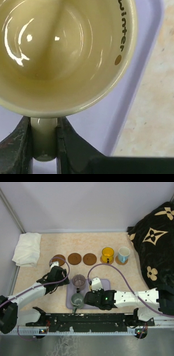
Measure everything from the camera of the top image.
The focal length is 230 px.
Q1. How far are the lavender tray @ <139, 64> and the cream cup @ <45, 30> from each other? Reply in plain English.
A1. Just about 134 mm.

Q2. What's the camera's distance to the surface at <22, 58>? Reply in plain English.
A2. Depth: 135 mm.

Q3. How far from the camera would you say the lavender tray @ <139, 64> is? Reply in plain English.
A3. About 244 mm from the camera.

